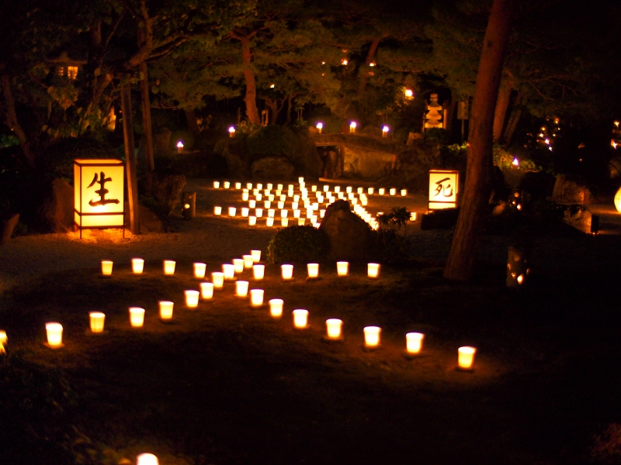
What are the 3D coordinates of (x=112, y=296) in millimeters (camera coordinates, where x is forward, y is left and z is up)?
(8156, 2281, -737)

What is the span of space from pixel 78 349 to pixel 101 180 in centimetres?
642

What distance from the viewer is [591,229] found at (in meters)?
14.1

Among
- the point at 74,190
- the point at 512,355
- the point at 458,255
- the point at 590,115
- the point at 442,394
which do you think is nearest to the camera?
the point at 442,394

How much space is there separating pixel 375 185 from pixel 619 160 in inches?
374

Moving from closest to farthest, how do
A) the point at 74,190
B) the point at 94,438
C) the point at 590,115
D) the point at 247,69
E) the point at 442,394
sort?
the point at 94,438 < the point at 442,394 < the point at 74,190 < the point at 590,115 < the point at 247,69

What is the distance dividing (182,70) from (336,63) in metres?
5.79

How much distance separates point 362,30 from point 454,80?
4570 mm

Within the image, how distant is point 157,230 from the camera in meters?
13.1

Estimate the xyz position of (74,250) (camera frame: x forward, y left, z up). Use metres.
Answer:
(11.17, 3.71, -0.29)

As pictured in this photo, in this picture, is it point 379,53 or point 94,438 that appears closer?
point 94,438

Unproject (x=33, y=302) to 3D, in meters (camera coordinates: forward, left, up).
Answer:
(7.82, 3.05, -0.77)

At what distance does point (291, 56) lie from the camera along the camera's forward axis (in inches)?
996

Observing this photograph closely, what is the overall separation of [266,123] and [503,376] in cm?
2913

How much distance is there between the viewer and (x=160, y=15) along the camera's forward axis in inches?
473

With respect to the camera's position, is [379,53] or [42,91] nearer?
[42,91]

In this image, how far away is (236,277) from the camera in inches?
375

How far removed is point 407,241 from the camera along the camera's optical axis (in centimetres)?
1073

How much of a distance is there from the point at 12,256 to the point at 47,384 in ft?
20.3

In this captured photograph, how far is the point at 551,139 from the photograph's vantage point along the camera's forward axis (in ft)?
99.9

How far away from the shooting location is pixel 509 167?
2347 centimetres

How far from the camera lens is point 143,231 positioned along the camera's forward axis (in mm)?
13000

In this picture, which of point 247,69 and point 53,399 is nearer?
point 53,399
